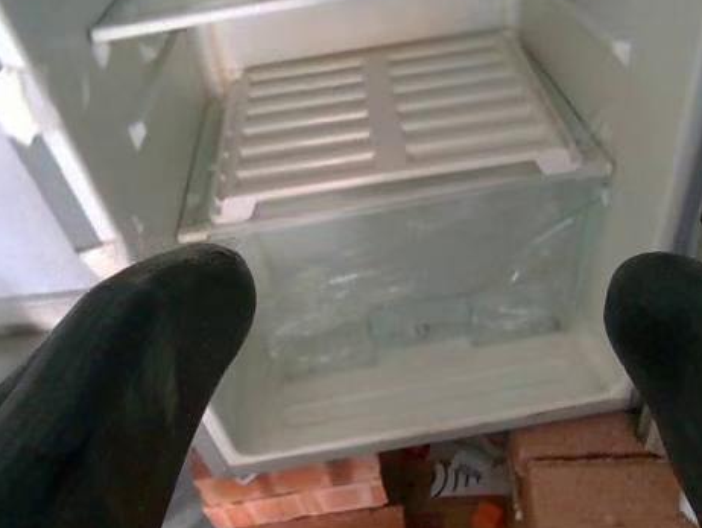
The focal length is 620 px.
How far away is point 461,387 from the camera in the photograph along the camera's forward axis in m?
0.634

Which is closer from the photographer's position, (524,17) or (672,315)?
(672,315)

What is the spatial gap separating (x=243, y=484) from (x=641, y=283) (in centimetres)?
64.7

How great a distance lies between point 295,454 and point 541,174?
35.6 cm

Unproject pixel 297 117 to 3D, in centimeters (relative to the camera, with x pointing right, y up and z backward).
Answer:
(-5.0, 13.6, -57.9)

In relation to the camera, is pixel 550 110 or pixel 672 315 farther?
pixel 550 110

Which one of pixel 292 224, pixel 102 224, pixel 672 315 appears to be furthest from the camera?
pixel 292 224

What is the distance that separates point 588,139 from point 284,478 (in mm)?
462

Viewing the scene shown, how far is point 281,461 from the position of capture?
624 millimetres

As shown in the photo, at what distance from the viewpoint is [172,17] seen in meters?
0.404

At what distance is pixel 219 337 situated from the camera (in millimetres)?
96

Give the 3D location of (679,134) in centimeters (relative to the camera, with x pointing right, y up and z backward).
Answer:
(21.7, 8.5, -39.4)

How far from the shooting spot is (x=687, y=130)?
38.5 centimetres

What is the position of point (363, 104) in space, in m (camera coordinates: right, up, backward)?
(0.012, 0.150, -0.578)

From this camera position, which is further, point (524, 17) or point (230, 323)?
point (524, 17)

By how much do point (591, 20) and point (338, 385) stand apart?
1.388 feet

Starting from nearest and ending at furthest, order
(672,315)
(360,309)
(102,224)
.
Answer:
(672,315)
(102,224)
(360,309)

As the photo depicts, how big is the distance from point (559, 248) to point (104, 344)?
558mm

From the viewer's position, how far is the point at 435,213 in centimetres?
53.7

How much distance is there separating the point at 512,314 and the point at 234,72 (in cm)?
39.4

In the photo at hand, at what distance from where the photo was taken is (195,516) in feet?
2.756

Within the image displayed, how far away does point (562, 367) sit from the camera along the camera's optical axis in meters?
0.627

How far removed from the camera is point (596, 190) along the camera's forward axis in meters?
0.524
